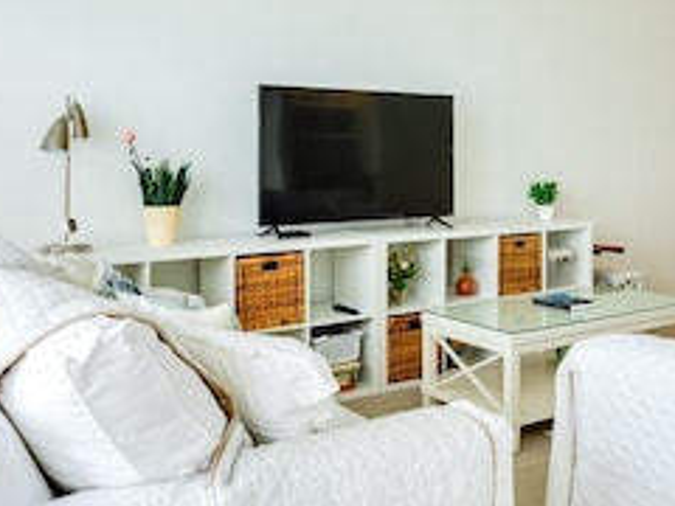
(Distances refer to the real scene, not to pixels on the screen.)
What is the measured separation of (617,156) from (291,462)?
4427 millimetres

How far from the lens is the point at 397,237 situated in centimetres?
407

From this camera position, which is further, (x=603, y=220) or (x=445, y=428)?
(x=603, y=220)

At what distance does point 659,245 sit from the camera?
561cm

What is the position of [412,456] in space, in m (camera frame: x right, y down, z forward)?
(0.14, 0.36, 1.56)

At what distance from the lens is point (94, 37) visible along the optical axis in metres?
3.63

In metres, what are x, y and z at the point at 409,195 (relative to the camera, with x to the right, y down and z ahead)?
(0.38, -0.31, 4.30)

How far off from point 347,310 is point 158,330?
2.64 meters

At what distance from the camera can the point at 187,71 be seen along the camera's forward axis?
12.6 feet

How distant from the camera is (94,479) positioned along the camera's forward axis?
1.42 metres

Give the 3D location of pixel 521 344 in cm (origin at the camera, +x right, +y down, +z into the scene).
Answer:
(70, 33, 310)

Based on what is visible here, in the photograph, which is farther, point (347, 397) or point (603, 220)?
point (603, 220)

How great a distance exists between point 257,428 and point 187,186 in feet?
7.66

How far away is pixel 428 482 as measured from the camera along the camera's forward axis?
5.13 ft

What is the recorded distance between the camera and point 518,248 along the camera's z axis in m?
4.43

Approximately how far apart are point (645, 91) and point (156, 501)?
4.94m

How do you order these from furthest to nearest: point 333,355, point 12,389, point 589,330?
point 333,355, point 589,330, point 12,389

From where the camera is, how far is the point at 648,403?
2.05 metres

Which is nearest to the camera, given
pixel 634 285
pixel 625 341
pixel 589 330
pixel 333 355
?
pixel 625 341

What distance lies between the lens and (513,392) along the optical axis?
10.2 ft

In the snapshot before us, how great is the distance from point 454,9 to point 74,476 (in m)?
3.73

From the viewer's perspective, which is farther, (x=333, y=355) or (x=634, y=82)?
(x=634, y=82)

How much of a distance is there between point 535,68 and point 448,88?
69 centimetres
